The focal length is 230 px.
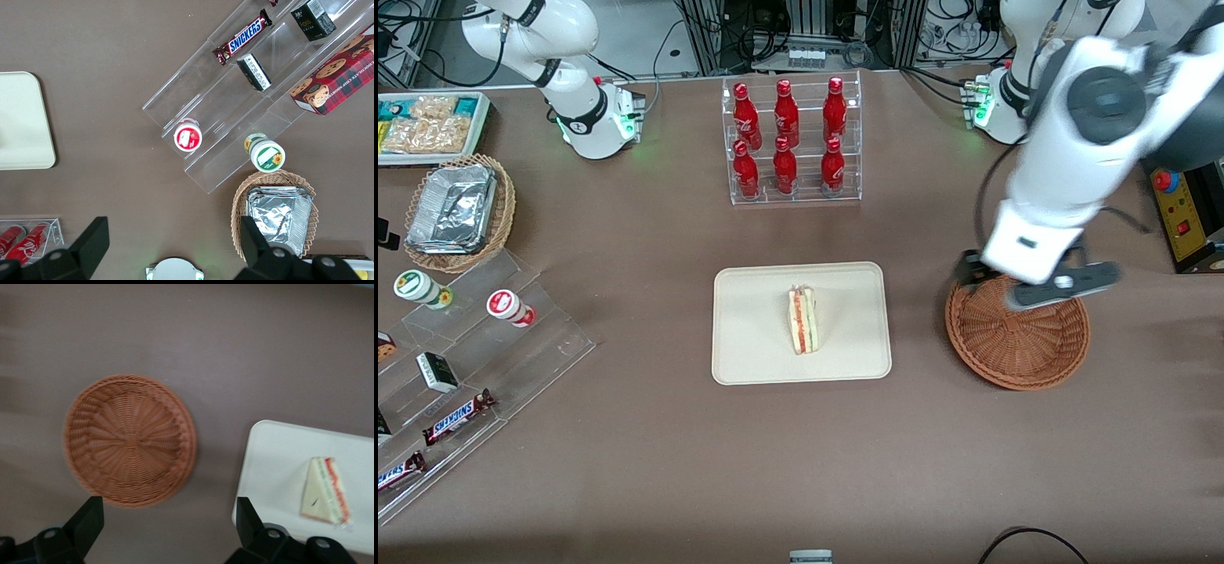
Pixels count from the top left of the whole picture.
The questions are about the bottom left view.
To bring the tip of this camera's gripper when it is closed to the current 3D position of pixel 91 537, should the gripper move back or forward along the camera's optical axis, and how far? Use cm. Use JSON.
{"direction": "back", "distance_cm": 3.3}

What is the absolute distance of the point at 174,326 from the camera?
0.505 metres

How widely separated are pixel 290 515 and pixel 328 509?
8.7cm

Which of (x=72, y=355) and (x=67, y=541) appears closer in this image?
(x=67, y=541)

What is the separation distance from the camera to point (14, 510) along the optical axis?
57.7cm

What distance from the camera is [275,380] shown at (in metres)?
0.505

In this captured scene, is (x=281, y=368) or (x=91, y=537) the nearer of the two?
(x=91, y=537)

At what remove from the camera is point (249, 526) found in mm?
115

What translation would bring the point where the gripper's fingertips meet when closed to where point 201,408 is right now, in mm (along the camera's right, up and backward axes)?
(43, 95, -358)

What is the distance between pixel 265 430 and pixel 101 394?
374 millimetres

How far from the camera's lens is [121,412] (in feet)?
1.720

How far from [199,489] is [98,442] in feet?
0.865

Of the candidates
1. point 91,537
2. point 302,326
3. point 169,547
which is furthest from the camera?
point 169,547

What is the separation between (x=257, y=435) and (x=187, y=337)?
0.274 m

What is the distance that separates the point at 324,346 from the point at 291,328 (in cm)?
8.2

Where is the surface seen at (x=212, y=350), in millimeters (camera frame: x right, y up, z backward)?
(54, 171, -506)

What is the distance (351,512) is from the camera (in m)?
0.525

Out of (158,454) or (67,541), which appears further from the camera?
(158,454)

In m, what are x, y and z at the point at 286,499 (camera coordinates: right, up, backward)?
(0.231, -0.171, -0.531)

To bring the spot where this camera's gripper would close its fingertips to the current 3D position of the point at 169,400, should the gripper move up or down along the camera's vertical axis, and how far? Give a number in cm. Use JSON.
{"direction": "up", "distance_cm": 10.9}

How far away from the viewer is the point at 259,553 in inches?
3.41

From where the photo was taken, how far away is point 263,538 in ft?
0.329

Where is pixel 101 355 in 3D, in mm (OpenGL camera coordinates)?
(-200, 167, -521)

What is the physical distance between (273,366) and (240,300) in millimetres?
160

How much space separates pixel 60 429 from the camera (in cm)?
54.7

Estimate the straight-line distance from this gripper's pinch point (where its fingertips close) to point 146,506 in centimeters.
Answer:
35.8

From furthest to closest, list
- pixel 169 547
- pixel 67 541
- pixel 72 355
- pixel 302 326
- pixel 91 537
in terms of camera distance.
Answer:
pixel 169 547 → pixel 72 355 → pixel 302 326 → pixel 91 537 → pixel 67 541
